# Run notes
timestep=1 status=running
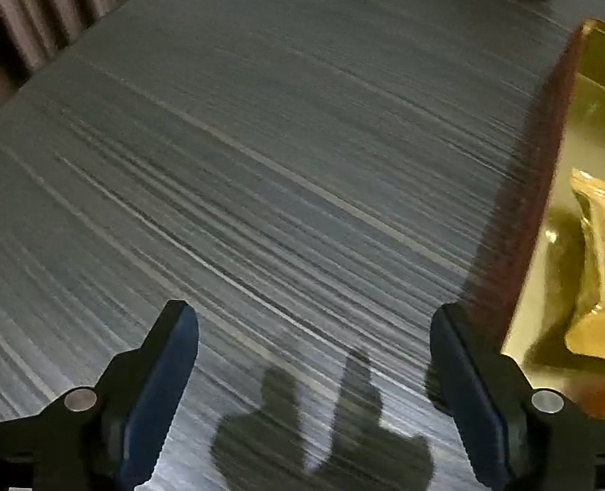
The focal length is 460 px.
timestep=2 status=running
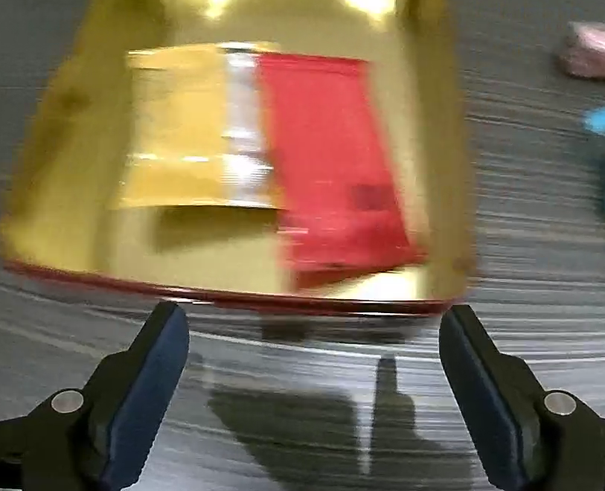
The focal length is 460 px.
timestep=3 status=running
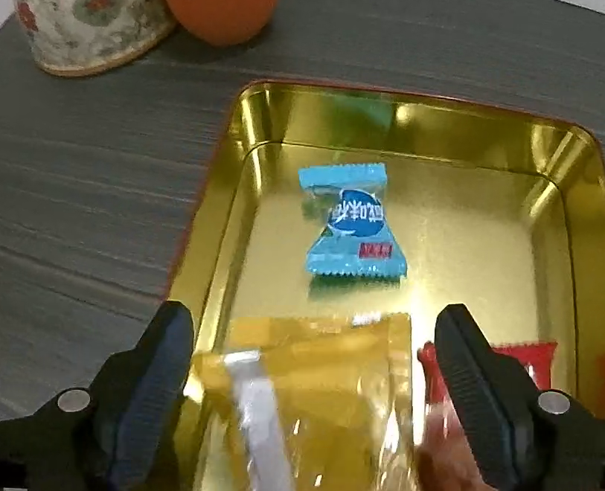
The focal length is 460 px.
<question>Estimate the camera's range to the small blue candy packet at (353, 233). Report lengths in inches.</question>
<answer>From where the picture was taken, the small blue candy packet at (353, 233) is about 7.8 inches away.</answer>
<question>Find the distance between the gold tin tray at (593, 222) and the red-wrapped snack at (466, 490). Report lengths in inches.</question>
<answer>The red-wrapped snack at (466, 490) lies at a distance from the gold tin tray at (593, 222) of about 5.1 inches.</answer>
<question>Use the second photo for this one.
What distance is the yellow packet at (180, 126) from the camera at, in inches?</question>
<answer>The z-distance from the camera to the yellow packet at (180, 126) is 7.6 inches.</answer>
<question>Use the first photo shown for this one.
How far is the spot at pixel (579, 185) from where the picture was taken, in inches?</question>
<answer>The depth of the spot at pixel (579, 185) is 7.8 inches.</answer>
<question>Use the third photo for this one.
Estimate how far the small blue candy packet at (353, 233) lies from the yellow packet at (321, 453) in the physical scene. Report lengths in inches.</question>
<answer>The Euclidean distance from the yellow packet at (321, 453) to the small blue candy packet at (353, 233) measures 3.7 inches.</answer>
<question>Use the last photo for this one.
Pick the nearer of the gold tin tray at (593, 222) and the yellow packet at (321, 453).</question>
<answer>Comparing the gold tin tray at (593, 222) and the yellow packet at (321, 453), the smaller distance from the camera belongs to the yellow packet.</answer>
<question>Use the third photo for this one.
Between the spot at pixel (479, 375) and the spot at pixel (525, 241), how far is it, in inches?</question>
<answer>The distance separating the spot at pixel (525, 241) and the spot at pixel (479, 375) is roughly 6.1 inches.</answer>
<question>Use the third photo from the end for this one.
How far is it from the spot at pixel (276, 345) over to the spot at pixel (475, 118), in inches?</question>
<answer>The 3D distance between the spot at pixel (276, 345) and the spot at pixel (475, 118) comes to 6.5 inches.</answer>
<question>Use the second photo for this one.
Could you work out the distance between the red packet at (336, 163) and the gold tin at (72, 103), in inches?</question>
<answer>Going straight from the red packet at (336, 163) to the gold tin at (72, 103) covers 5.0 inches.</answer>
